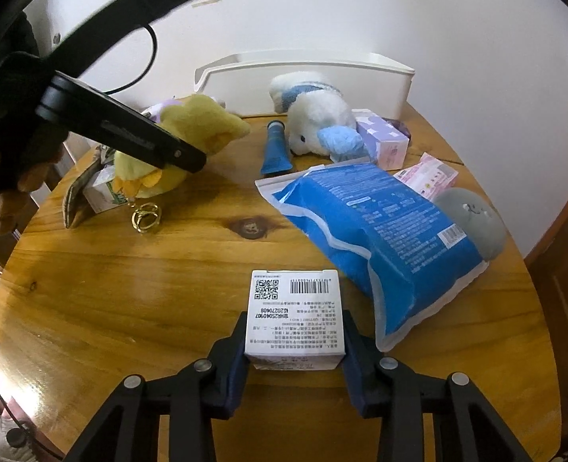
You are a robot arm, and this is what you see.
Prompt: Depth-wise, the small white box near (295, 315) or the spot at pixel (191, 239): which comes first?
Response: The small white box near (295, 315).

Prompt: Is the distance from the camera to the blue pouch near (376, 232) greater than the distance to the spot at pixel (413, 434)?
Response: Yes.

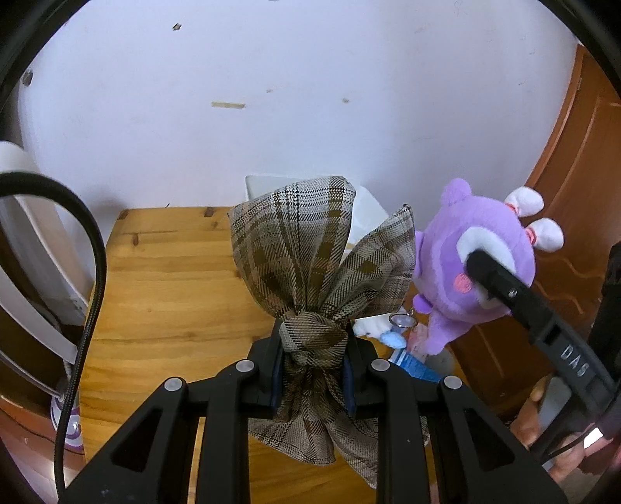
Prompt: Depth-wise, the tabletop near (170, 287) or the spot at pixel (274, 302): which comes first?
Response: The spot at pixel (274, 302).

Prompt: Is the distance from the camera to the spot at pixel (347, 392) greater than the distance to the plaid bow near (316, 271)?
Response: No.

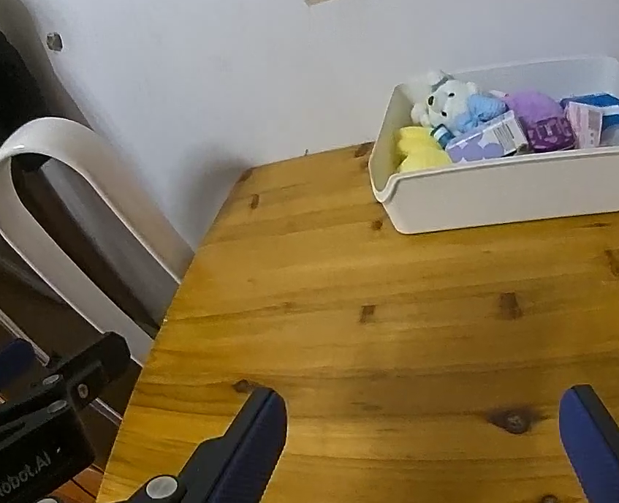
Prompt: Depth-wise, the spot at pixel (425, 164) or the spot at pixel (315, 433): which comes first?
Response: The spot at pixel (315, 433).

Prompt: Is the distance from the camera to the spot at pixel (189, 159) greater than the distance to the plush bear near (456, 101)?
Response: Yes.

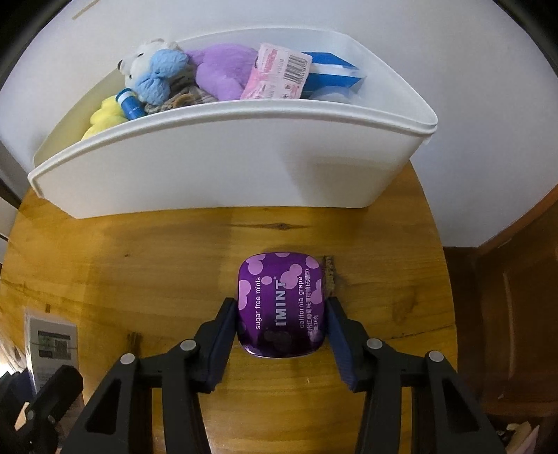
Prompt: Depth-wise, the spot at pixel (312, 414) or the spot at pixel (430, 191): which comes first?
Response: The spot at pixel (312, 414).

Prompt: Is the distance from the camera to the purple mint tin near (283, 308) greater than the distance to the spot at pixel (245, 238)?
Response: No.

